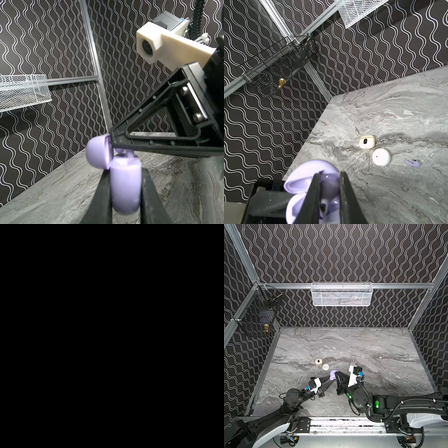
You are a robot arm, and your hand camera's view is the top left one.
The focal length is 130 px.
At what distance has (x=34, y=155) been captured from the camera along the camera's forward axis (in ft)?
2.097

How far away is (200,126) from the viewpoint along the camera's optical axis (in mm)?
78

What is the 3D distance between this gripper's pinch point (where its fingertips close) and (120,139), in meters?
0.026

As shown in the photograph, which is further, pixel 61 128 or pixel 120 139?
pixel 61 128

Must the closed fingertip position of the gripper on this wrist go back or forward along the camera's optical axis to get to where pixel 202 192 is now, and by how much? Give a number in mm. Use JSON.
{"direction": "forward", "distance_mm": 228}

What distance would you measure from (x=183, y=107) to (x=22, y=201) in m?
0.630

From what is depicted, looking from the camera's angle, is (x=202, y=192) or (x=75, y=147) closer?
(x=202, y=192)

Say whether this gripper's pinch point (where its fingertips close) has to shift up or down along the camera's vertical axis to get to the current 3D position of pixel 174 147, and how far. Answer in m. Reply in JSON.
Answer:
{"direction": "up", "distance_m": 0.023}

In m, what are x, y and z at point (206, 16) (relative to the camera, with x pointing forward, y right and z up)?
(0.491, 0.424, 0.402)

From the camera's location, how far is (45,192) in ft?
1.694

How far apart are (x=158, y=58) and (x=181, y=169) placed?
0.420 m

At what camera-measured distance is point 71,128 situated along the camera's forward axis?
790mm

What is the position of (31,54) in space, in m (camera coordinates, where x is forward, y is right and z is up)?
(0.650, -0.385, 0.261)

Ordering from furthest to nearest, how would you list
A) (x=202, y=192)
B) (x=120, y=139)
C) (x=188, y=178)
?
1. (x=188, y=178)
2. (x=202, y=192)
3. (x=120, y=139)

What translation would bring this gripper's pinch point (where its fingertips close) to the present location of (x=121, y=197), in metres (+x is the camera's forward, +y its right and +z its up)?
(-0.023, -0.006, 0.000)

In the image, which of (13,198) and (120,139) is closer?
(120,139)

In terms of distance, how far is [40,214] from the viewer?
1.404 ft

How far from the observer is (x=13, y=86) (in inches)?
18.39

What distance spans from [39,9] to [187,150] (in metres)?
0.910

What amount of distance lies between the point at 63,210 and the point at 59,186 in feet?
0.410

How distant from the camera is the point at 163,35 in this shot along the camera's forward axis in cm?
11.8

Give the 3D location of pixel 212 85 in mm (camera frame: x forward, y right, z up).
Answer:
(77, 69, 17)

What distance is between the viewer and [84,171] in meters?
0.569

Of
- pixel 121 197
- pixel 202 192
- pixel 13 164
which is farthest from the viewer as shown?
pixel 13 164

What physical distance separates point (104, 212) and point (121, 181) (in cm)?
1.6

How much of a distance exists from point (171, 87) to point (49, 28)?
0.847 m

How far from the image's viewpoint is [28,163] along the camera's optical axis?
621mm
